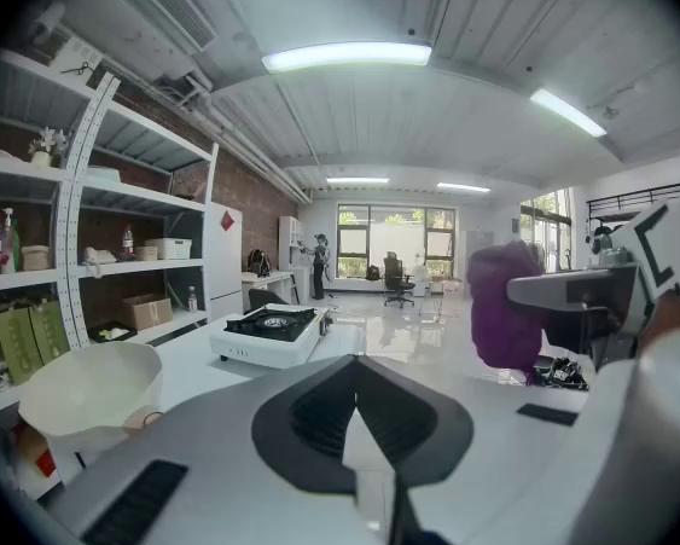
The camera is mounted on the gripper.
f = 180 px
Where along the depth axis is the surface at <307, 290>, counting from the camera in feet? Leave out the unit.
Answer: 13.7
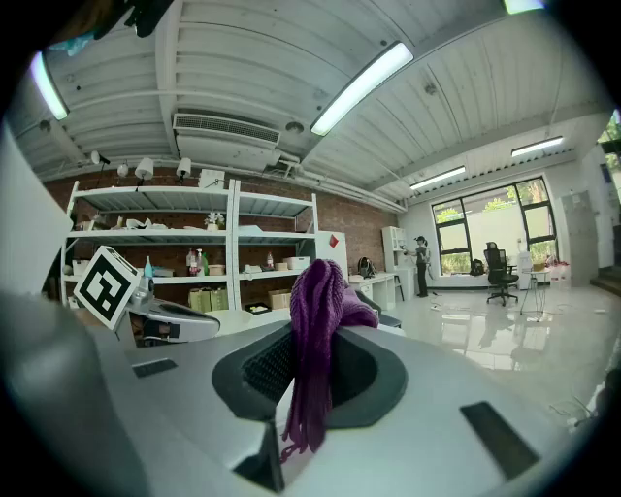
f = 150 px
Where along the depth axis is the surface at <178, 256>, counting from the camera in feet? Leave out the unit.
Answer: 4.8
